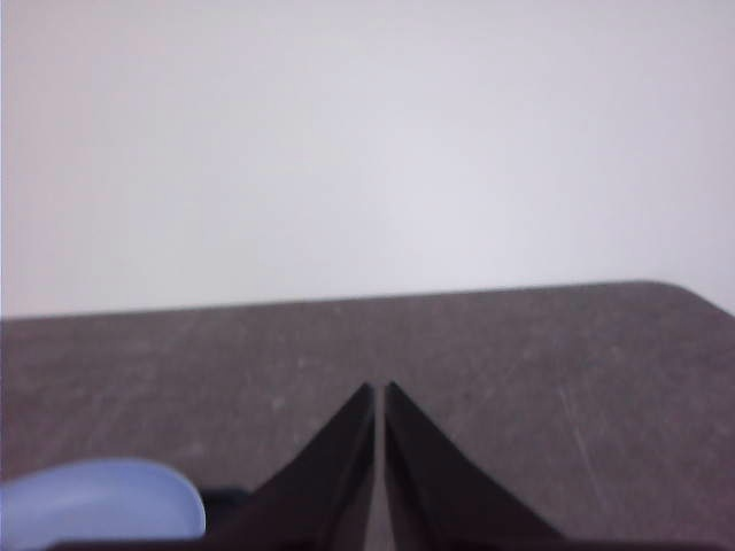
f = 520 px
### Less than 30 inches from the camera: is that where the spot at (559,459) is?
Yep

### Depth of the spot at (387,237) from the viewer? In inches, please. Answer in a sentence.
The spot at (387,237) sits about 29.5 inches away.

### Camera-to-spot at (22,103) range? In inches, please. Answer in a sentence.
Its depth is about 26.1 inches.

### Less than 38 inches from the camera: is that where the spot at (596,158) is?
Yep

